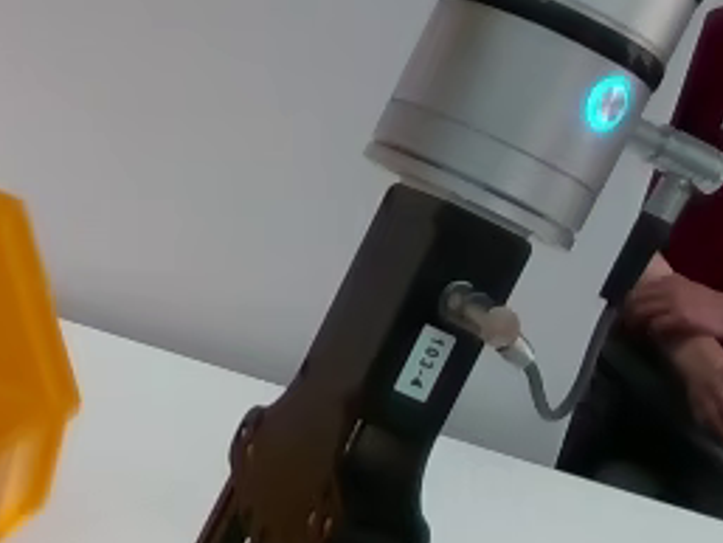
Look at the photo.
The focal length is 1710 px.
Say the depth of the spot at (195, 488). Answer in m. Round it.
0.69 m
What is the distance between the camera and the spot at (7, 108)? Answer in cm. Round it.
88 cm
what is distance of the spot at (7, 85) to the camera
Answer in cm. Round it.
88 cm
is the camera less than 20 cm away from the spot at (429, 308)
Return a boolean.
False
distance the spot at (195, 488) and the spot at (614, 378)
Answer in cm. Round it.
144 cm
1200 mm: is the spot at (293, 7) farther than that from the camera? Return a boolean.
False
